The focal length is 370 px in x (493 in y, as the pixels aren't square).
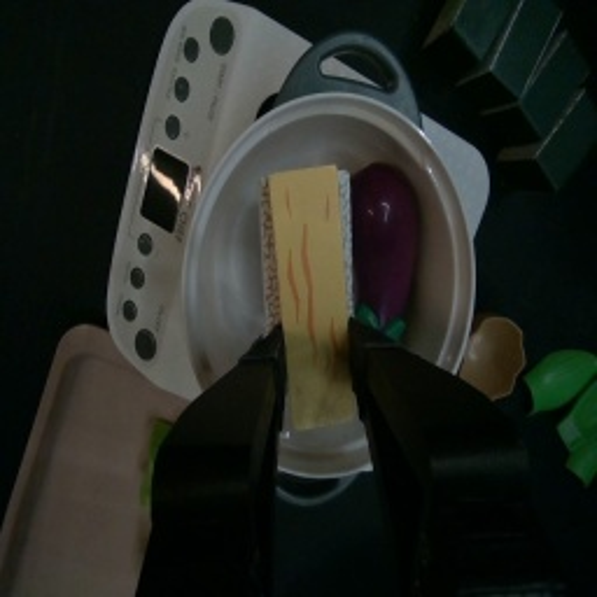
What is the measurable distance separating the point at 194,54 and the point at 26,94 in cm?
10.0

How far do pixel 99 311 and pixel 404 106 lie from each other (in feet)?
0.617

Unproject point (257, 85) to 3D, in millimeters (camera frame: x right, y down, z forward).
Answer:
(-20, -75, 172)

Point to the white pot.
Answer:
(246, 199)

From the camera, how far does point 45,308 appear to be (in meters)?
0.214

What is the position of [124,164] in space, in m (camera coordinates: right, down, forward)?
(-0.099, -0.056, 0.205)

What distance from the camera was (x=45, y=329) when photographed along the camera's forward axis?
21.6cm

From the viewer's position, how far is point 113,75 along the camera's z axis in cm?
19.8

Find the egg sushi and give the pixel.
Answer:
(311,262)

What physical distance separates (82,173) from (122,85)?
0.142ft

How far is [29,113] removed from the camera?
19.8cm

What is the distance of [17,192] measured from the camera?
0.203 m

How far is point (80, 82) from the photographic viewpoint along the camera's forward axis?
0.197m

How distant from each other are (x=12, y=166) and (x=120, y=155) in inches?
2.30

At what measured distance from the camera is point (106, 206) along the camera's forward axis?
208mm

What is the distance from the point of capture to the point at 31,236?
0.680ft
